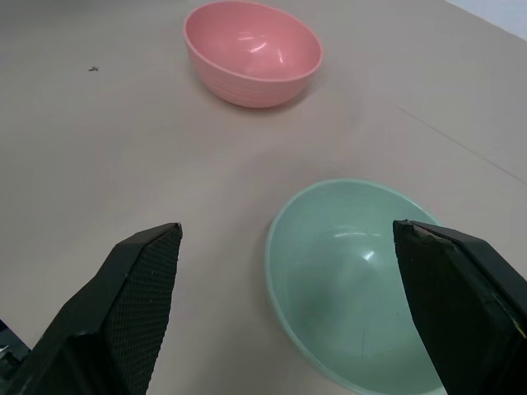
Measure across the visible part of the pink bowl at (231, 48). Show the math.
Actual size ≈ 12.3 cm
Edge pixels: (185, 33), (312, 75)
Size in pixels = √((312 − 185)² + (75 − 33)²) = 134 px
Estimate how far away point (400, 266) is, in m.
0.09
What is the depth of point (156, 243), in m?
0.08
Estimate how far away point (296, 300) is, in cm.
21.0
